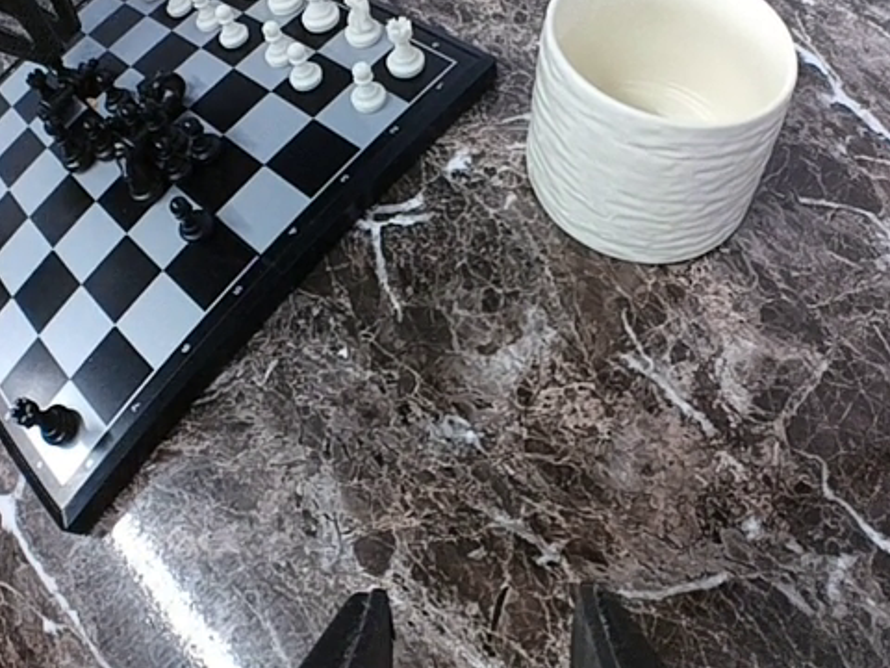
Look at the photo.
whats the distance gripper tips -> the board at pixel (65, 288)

approximately 25.2 centimetres

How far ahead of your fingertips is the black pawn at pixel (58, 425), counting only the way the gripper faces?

approximately 10.9 centimetres

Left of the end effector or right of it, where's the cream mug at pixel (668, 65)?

right

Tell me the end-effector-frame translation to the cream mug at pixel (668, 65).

right by 7.9 centimetres, up by 6.8 centimetres and forward by 20.7 centimetres

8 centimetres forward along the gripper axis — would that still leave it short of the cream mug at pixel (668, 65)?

yes

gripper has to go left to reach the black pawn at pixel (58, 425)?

yes

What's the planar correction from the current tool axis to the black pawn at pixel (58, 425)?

left by 17.1 centimetres and down by 5.2 centimetres

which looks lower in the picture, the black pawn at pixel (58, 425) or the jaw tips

the jaw tips

